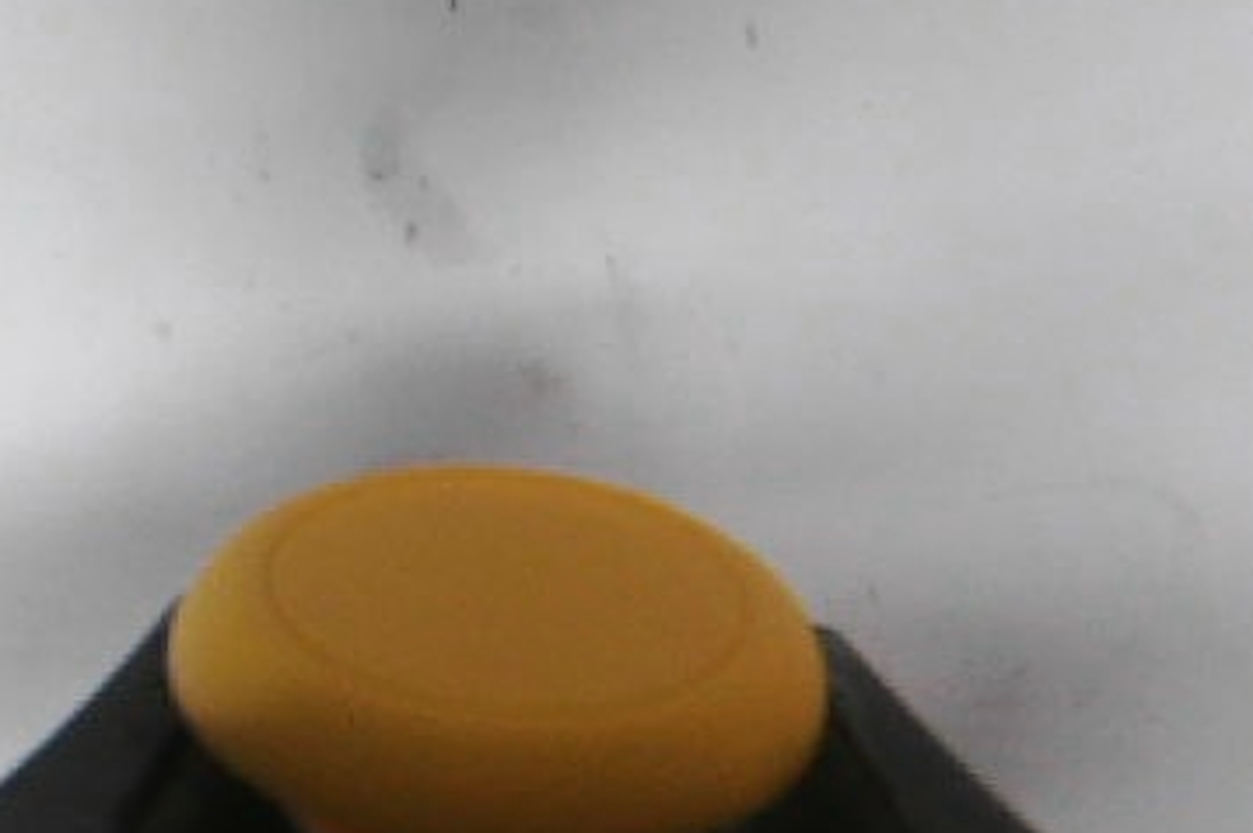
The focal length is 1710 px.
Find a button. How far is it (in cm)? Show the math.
Location: (526, 680)
Edge pixels: (173, 680), (824, 680)
Span in pixels = 824 - 173 = 651 px
Physical span ~ 3.8 cm
Depth = focal length * physical span / span in pixels = 1710 * 3.8 / 651 = 10.0 cm
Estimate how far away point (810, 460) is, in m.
0.178
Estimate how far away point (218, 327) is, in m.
0.172
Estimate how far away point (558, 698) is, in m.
0.094
